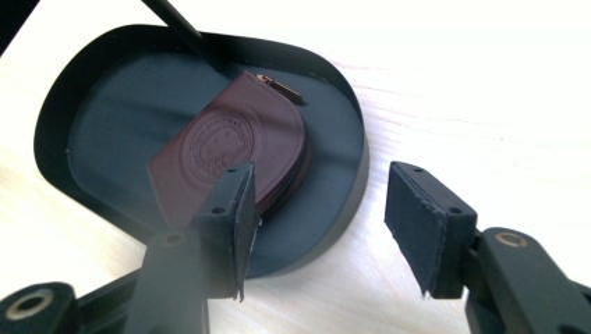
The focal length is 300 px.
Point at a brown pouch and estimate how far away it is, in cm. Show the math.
Pixel: (247, 128)
Opposite edges: (169, 225), (294, 107)
Apparent size = sqrt((294 - 169)^2 + (225 - 107)^2) = 172 px
Actual size: about 10.4 cm
Distance = focal length * actual size / apparent size = 300 * 10.4 / 172 = 18.1 cm
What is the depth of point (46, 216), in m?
0.27
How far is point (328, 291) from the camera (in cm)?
16.8
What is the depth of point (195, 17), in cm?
28.7
